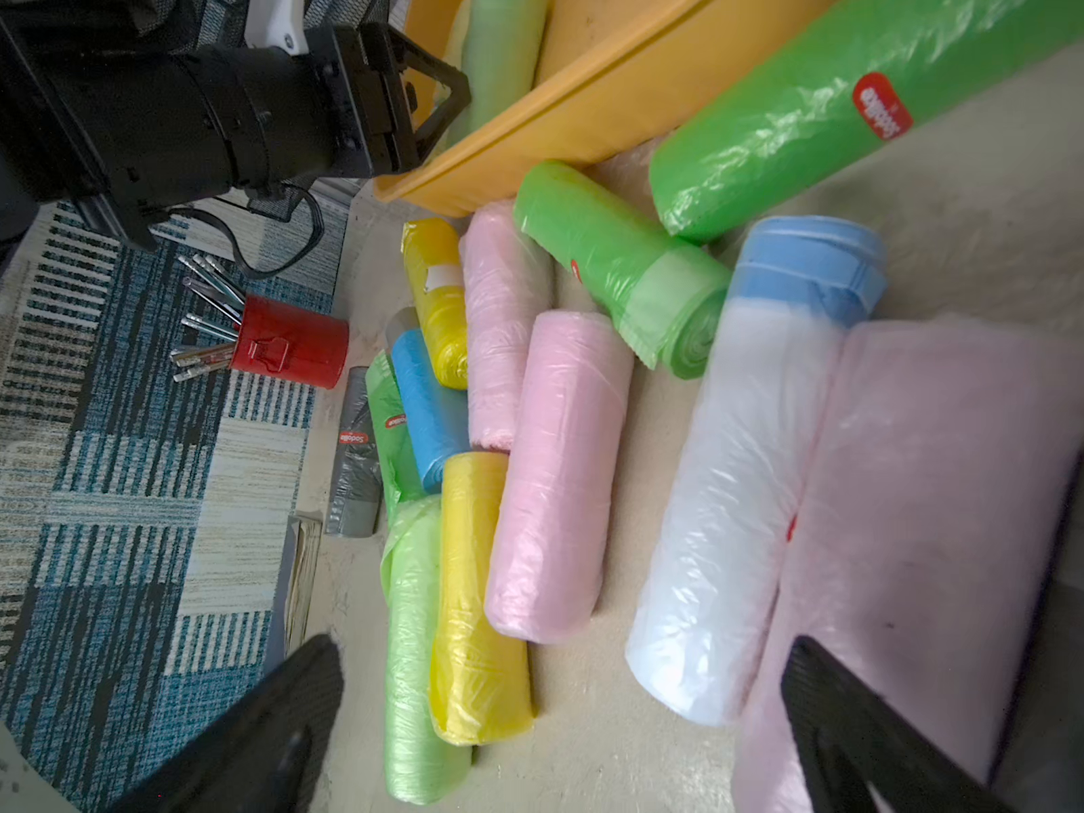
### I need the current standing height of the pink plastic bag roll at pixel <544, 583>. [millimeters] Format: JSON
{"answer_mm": 48}

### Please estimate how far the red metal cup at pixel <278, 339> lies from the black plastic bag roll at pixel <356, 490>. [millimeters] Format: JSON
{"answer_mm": 248}

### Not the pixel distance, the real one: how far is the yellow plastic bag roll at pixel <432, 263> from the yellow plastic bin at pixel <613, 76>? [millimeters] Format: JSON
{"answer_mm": 191}

